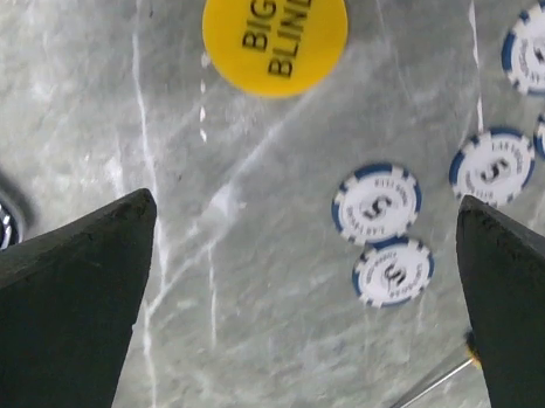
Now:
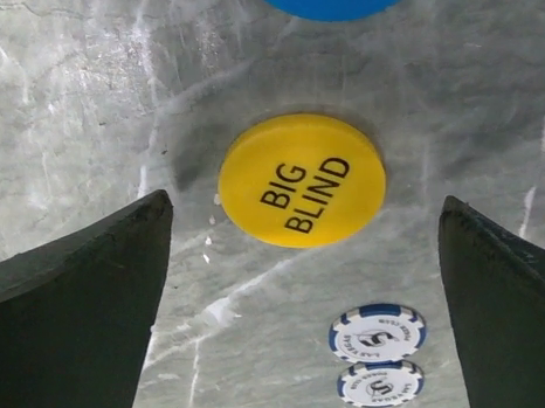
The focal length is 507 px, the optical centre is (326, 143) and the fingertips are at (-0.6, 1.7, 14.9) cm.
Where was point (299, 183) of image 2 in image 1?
[272, 19]
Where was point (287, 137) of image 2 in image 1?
out of view
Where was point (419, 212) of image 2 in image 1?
[382, 47]
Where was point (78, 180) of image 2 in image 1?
[77, 60]
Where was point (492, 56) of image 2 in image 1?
out of view
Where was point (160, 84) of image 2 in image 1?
out of view
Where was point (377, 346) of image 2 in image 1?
[379, 218]
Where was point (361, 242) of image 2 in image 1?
[340, 90]
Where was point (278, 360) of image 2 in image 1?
[291, 260]
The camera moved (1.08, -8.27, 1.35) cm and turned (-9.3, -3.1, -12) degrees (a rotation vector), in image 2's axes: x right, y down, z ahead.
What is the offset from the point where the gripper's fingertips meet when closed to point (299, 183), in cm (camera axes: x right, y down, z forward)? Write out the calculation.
Same point in image 1: (272, 19)
Lens distortion: small
Corrected for the turn = (272, 19) rotated by (9.3, 3.1, 12) degrees = (334, -78)
Parallax in y = -78 − 183 = -261 px
Pixels from centre = -78 − 143 = -221 px
Depth = (focal length × move down − pixels from centre × move ahead) / parallax = (507 × (-8.27) − (-221) × 1.35) / (-261) = (-4192.89 − (-298.35)) / (-261) = -3894.54 / (-261) = 14.9 cm
Right of the camera = (x − centre x) × depth / focal length = (299 − 326) × 14.9 / 507 = -0.8 cm
Down from the camera = (y − centre y) × depth / focal length = (183 − 143) × 14.9 / 507 = 1.2 cm
Offset = (right, down, depth) − fingertips = (-0.8, 1.2, 14.9) − (-0.6, 1.7, 14.9) = (-0.2, -0.5, 0.0) cm
Would the fingertips close on that exact spot? yes
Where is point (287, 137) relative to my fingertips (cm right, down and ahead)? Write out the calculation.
Same point in image 1: out of view, so can't triangulate
Depth ≈ 14.0 cm
Right of the camera = (x − centre x) × depth / focal length = (287 − 326) × 14.0 / 507 = -1.1 cm
Down from the camera = (y − centre y) × depth / focal length = (137 − 143) × 14.0 / 507 = -0.2 cm
Offset = (right, down, depth) − fingertips = (-1.1, -0.2, 14.0) − (-0.6, 1.7, 14.9) = (-0.5, -1.9, -0.9) cm
Would the fingertips close on that exact spot? no
